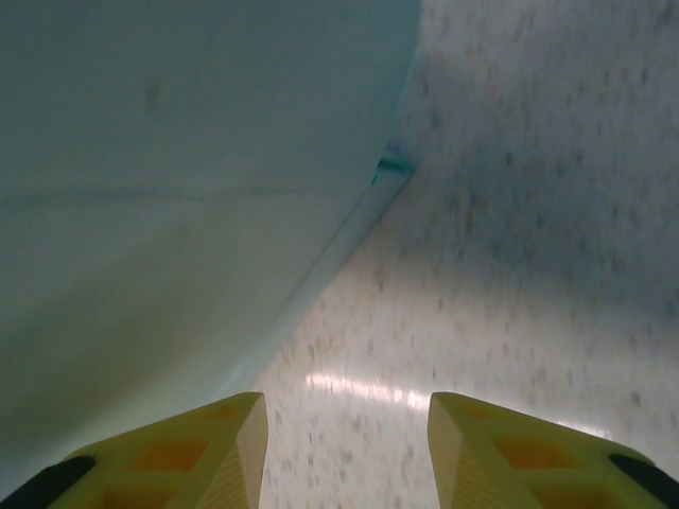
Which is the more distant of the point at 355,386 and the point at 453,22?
the point at 355,386

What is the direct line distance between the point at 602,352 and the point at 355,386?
3.3 inches

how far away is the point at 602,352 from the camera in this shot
4.9 inches

